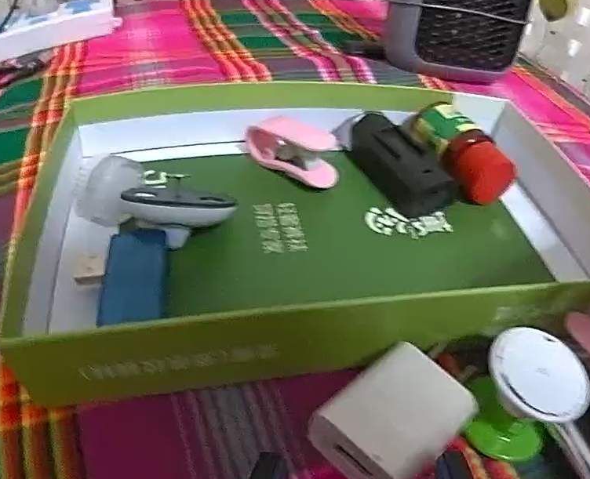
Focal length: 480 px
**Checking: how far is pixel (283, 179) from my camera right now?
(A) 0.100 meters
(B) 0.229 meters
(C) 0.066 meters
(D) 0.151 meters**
B

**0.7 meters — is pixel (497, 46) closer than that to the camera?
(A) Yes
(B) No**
A

